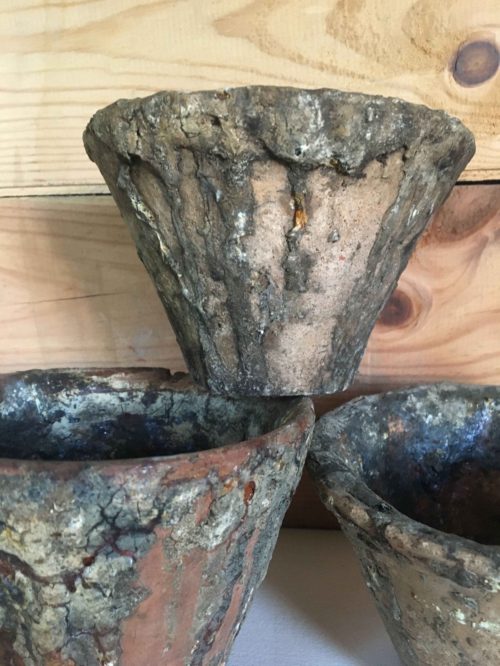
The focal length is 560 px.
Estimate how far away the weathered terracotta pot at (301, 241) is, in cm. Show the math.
Opposite edges: (83, 143), (474, 143)
True size ≈ 15.5 cm
Size in the image = 474 − 83 = 391 px
Depth = focal length × true size / size in the image = 560 × 15.5 / 391 = 22.2 cm
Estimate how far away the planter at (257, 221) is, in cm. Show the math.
Opposite edges: (84, 149), (474, 149)
True size ≈ 15.5 cm
Size in the image = 474 − 84 = 390 px
Depth = focal length × true size / size in the image = 560 × 15.5 / 390 = 22.3 cm
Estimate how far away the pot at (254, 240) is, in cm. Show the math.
Opposite edges: (86, 152), (473, 152)
True size ≈ 15.4 cm
Size in the image = 473 − 86 = 387 px
Depth = focal length × true size / size in the image = 560 × 15.4 / 387 = 22.3 cm
